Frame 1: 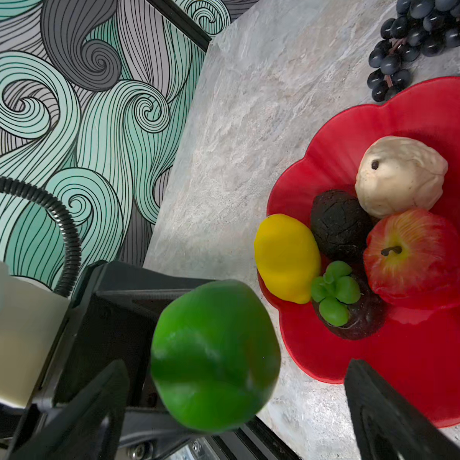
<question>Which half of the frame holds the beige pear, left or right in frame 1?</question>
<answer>Right</answer>
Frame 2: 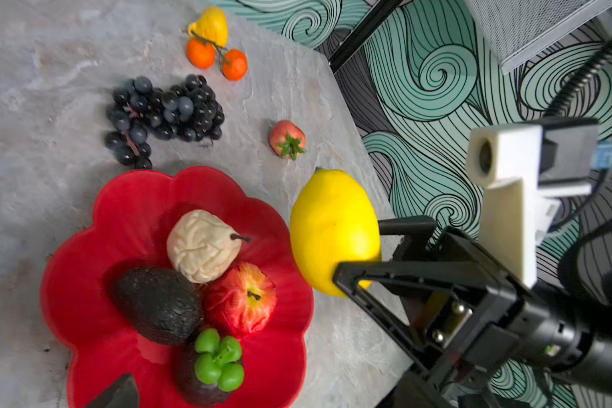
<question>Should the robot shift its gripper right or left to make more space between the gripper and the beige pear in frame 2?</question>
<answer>Right</answer>
